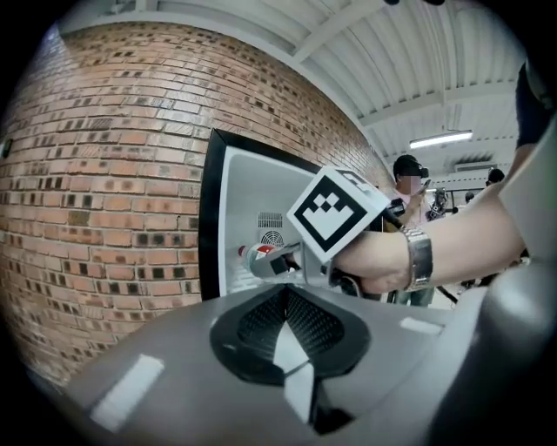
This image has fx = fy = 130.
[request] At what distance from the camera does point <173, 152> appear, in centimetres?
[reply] 38.6 centimetres
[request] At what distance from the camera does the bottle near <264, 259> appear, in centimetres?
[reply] 18.0 centimetres
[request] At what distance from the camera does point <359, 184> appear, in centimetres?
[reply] 11.1 centimetres
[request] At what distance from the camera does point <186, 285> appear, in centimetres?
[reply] 40.8 centimetres
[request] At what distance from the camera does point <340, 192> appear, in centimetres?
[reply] 10.6 centimetres
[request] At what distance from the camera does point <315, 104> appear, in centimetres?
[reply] 90.7 centimetres
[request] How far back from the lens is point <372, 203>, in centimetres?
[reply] 9.2 centimetres
